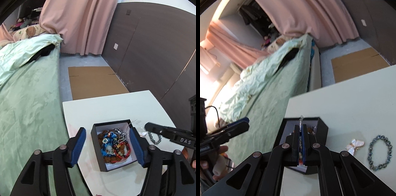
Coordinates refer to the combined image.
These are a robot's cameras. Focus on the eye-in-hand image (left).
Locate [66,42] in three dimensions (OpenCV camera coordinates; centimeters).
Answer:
(-53.1, -91.5, 127.1)

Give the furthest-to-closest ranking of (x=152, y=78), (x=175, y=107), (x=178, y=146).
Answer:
1. (x=152, y=78)
2. (x=175, y=107)
3. (x=178, y=146)

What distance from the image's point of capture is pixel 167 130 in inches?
5.14

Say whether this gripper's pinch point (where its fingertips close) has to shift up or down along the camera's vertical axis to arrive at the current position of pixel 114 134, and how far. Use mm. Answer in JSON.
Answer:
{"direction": "down", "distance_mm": 57}

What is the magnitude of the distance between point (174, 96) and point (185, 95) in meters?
0.12

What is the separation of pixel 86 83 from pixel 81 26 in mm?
982

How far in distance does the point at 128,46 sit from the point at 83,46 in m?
0.77

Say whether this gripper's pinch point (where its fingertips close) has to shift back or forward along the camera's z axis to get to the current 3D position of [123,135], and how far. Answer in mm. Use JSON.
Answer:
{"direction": "forward", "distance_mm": 118}

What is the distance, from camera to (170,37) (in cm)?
49.2

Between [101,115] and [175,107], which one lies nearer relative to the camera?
[101,115]

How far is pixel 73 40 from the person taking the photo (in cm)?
129.4

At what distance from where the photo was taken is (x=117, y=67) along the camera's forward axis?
52.35 inches

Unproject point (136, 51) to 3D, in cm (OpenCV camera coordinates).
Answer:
(43.3, -55.6, 92.6)

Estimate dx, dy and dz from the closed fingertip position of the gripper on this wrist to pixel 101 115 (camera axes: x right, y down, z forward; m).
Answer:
(-0.002, 0.013, 0.180)

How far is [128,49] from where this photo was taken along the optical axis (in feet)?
3.39

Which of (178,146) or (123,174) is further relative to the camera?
(178,146)

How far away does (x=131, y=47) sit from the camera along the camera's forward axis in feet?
3.22

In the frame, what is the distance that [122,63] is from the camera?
1208mm

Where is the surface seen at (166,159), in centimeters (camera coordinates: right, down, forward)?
(5.9, 5.3, 5.1)

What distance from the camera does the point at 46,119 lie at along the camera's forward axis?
0.26m

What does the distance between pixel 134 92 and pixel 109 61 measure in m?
1.25

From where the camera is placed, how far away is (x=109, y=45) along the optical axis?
1.43m

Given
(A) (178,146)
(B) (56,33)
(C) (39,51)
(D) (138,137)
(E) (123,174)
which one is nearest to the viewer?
(D) (138,137)

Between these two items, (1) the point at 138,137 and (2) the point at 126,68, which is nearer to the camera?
(1) the point at 138,137

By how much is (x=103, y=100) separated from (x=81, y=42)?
1423 mm

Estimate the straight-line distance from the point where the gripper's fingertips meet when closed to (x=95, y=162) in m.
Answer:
0.14

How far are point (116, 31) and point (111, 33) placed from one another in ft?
0.52
